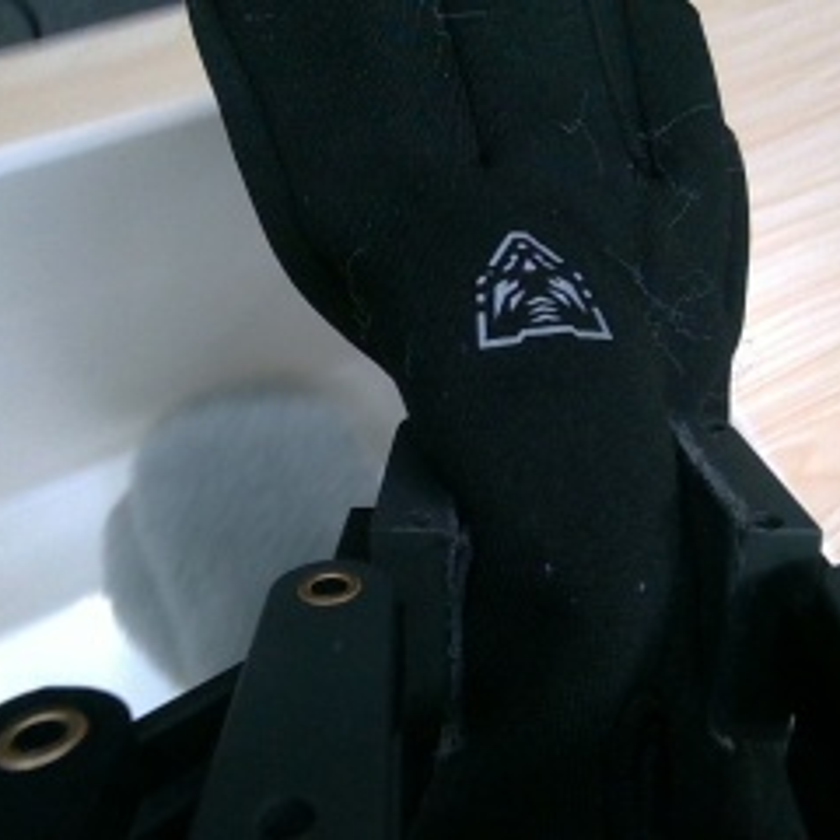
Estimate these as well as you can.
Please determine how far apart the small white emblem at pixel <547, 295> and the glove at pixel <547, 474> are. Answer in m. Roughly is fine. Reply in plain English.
The segment joining the small white emblem at pixel <547, 295> and the glove at pixel <547, 474> has a length of 0.02 m.
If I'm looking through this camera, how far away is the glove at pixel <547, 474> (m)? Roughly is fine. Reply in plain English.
The glove at pixel <547, 474> lies at roughly 0.08 m from the camera.
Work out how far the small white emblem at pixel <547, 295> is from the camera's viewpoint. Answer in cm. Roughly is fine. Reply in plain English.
The distance between the lens and the small white emblem at pixel <547, 295> is 9 cm.
